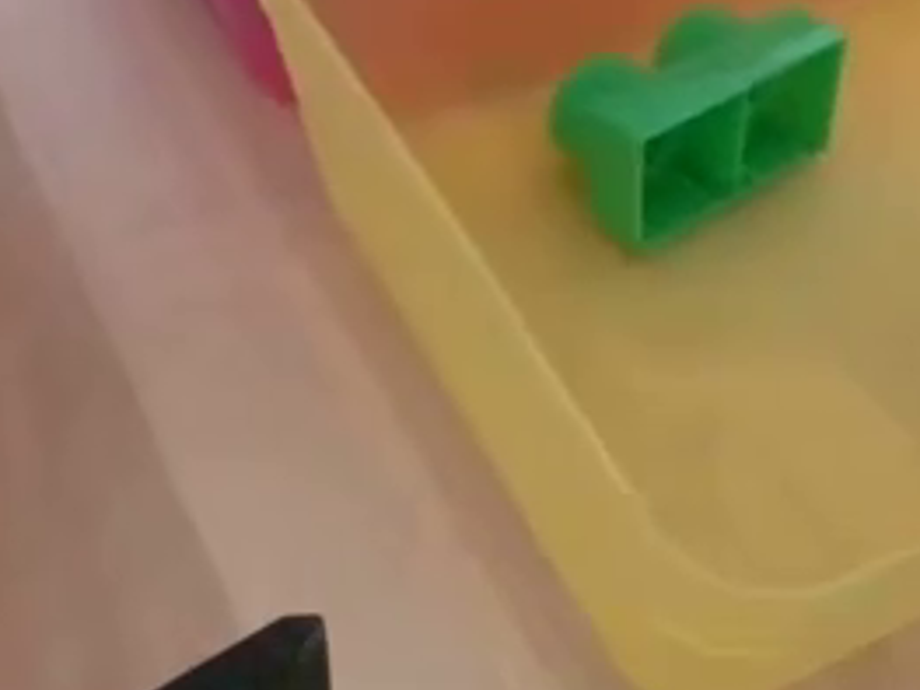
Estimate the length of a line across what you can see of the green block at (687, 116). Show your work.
Physical span ≈ 6.8 cm
Opposite edges: (581, 181), (835, 28)
Span in pixels = √((835 - 581)² + (181 - 28)²) = 297 px
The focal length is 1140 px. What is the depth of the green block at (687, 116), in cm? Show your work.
Distance from the camera = focal length × physical span / span in pixels = 1140 × 6.8 / 297 = 26.1 cm
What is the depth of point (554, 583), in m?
0.218
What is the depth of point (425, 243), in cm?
19.7
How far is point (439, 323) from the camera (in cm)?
21.8
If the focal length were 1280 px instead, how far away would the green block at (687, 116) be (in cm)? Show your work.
Distance from the camera = focal length × physical span / span in pixels = 1280 × 6.8 / 297 = 29.3 cm
